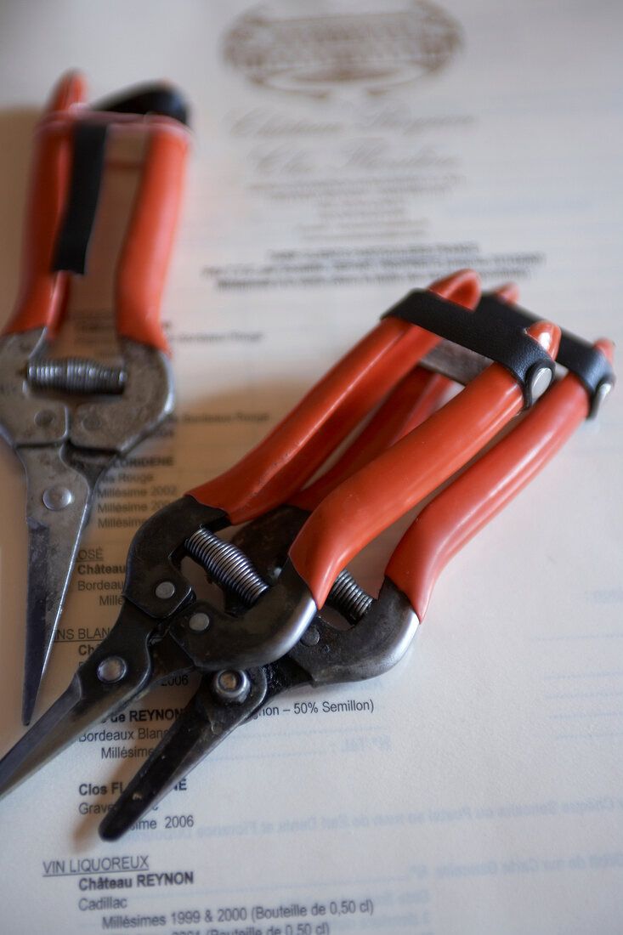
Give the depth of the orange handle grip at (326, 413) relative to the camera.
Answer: 10.3 in.
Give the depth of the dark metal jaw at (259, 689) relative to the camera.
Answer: 9.5 in.
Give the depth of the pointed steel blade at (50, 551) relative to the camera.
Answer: 10.2 in.
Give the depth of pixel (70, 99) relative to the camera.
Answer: 12.6 in.
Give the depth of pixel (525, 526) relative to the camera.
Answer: 11.0 in.
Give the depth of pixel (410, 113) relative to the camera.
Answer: 13.9 in.
